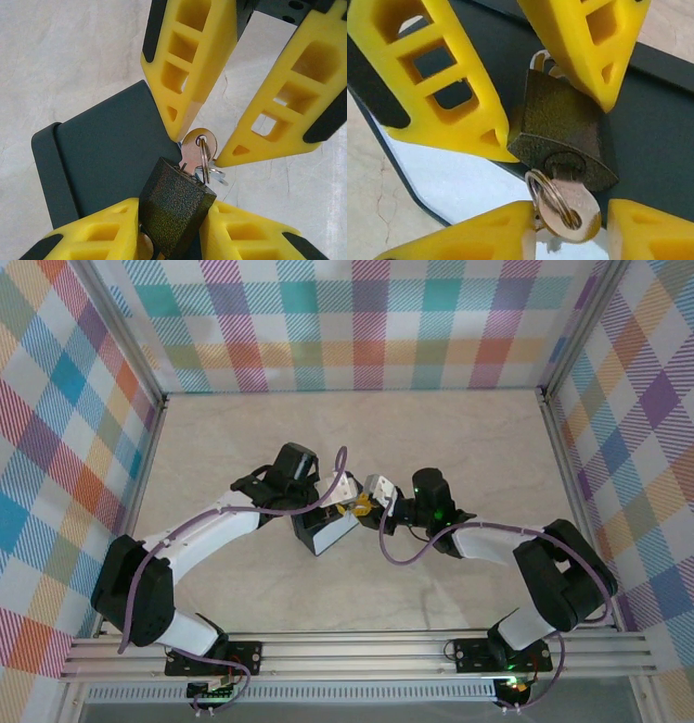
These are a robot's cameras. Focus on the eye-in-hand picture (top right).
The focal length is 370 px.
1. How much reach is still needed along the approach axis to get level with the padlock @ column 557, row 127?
1.2 cm ahead.
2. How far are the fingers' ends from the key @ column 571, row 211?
About 0.8 cm.
